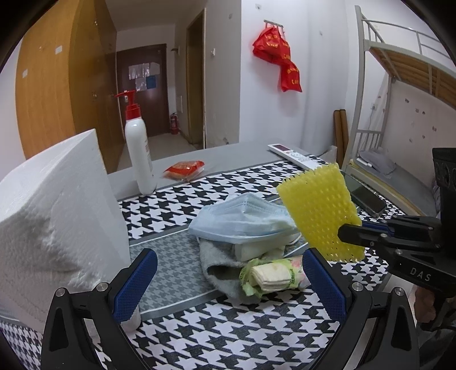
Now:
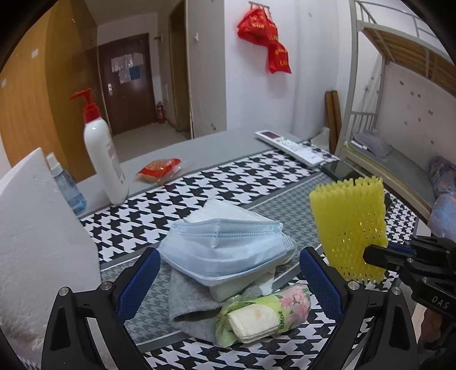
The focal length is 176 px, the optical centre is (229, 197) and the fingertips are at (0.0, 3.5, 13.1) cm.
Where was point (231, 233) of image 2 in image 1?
[255, 205]
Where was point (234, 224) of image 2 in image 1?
[258, 200]
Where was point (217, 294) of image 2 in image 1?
[241, 253]
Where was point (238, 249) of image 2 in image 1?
[260, 218]
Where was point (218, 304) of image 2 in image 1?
[241, 263]
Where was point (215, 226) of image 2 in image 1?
[245, 198]
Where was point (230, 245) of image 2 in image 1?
[254, 214]
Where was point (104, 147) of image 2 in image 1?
[143, 142]
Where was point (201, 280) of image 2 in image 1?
[231, 239]
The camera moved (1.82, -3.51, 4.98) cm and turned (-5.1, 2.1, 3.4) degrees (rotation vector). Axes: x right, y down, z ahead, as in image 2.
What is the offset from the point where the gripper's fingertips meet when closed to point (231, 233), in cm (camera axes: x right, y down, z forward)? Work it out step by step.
Match in image 1: (255, 205)
Lens distortion: small
Without the rotation = (255, 205) rotated by (5.1, -2.1, -3.4) degrees = (248, 188)
Shift in y = 188 - 233 = -45 px
Pixels from centre = 188 - 197 = -9 px
Depth = (focal length × move down - pixels from centre × move ahead) / shift = (176 × (-3.51) - (-9) × 4.98) / (-45) = (-617.76 - (-44.82)) / (-45) = -572.94 / (-45) = 12.7 cm
Right of the camera = (x - centre x) × depth / focal length = (231 - 229) × 12.7 / 176 = 0.1 cm
Down from the camera = (y - centre y) × depth / focal length = (233 - 197) × 12.7 / 176 = 2.6 cm
Offset = (right, down, depth) - fingertips = (0.1, 2.6, 12.7) - (0.0, 3.5, 13.1) = (0.1, -0.9, -0.4) cm
Is that point where the fingertips would close? yes
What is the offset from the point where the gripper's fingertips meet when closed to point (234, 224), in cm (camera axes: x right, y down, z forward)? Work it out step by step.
Match in image 1: (258, 200)
Lens distortion: small
Without the rotation = (258, 200) rotated by (5.1, -2.1, -3.4) degrees = (251, 183)
Shift in y = 183 - 224 = -41 px
Pixels from centre = 183 - 197 = -14 px
Depth = (focal length × move down - pixels from centre × move ahead) / shift = (176 × (-3.51) - (-14) × 4.98) / (-41) = (-617.76 - (-69.72)) / (-41) = -548.04 / (-41) = 13.4 cm
Right of the camera = (x - centre x) × depth / focal length = (234 - 229) × 13.4 / 176 = 0.4 cm
Down from the camera = (y - centre y) × depth / focal length = (224 - 197) × 13.4 / 176 = 2.1 cm
Offset = (right, down, depth) - fingertips = (0.4, 2.1, 13.4) - (0.0, 3.5, 13.1) = (0.4, -1.4, 0.3) cm
Is that point where the fingertips would close? maybe
